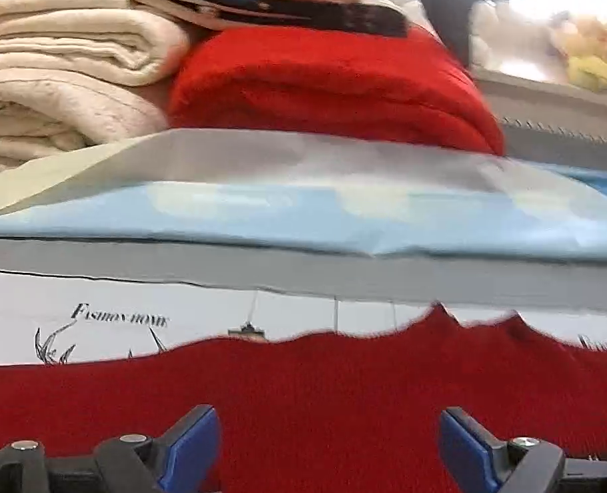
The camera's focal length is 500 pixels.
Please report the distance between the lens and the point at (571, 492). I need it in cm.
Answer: 8.1 centimetres
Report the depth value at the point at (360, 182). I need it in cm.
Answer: 83.1 centimetres
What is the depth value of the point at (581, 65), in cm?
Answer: 122.1 centimetres
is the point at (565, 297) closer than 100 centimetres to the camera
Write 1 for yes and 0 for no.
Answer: 1
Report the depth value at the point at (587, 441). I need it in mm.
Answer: 411 millimetres
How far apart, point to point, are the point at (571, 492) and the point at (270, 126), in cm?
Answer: 77.9 centimetres
